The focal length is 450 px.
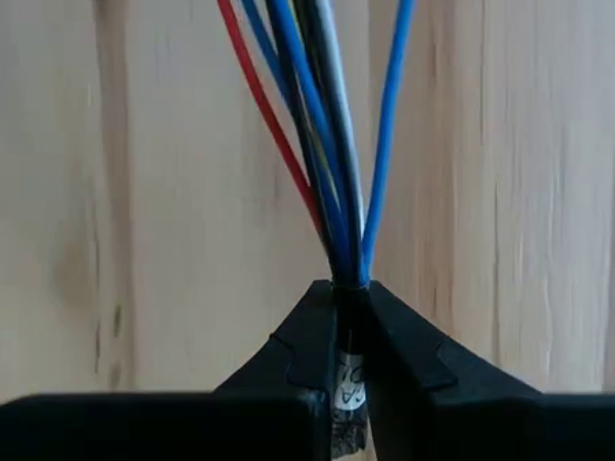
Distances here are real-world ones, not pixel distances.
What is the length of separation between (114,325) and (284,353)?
0.350ft

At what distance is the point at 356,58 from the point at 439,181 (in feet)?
0.163

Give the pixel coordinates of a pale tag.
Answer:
(346, 383)

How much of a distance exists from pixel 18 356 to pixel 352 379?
125 mm

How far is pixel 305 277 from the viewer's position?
0.155m

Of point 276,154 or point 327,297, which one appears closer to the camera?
point 327,297

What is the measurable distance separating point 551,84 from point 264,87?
0.096m

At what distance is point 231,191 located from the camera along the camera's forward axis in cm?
14.9

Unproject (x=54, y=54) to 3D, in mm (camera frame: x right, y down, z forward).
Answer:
(-79, -55, 138)

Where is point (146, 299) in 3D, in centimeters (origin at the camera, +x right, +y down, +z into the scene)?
(-5.5, 2.4, 15.3)

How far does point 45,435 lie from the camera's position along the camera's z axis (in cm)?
3.4

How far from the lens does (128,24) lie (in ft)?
0.454

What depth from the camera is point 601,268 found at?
0.161m

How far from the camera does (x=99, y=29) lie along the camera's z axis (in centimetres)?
13.8

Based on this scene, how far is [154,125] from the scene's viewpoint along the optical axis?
0.144 meters

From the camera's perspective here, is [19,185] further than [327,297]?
Yes

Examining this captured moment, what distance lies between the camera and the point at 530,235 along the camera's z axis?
0.516 ft

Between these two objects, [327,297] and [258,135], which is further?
[258,135]
